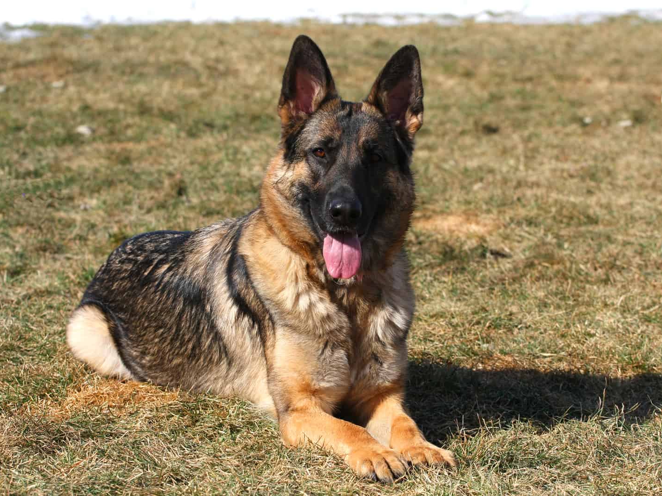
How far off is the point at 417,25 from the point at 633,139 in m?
12.5

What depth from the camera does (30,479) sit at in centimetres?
350

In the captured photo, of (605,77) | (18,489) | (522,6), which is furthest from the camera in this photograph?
(522,6)

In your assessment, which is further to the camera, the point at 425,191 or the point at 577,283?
the point at 425,191

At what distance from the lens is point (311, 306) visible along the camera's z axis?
13.5ft

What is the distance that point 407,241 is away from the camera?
766 centimetres

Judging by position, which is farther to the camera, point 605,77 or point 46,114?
point 605,77

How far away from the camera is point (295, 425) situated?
3868mm

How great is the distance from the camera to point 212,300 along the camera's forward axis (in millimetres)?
4659

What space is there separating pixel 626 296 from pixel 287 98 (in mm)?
3644

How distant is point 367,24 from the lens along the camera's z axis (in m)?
23.4

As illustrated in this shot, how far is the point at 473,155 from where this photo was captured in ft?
38.0

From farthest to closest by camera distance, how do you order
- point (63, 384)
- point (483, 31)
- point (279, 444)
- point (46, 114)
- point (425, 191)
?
point (483, 31) → point (46, 114) → point (425, 191) → point (63, 384) → point (279, 444)

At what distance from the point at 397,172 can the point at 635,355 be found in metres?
2.42

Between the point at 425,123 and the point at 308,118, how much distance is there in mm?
9551

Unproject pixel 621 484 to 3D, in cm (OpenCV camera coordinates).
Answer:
(141, 115, 361)

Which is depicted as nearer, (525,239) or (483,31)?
(525,239)

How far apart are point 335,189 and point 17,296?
366 centimetres

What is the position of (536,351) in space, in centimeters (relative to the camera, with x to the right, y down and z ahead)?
(152, 77, 549)

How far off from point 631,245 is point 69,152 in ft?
26.6

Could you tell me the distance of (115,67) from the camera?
1622 cm

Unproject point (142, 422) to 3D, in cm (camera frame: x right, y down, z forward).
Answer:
(-110, 101, 431)

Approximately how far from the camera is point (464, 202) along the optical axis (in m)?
9.10
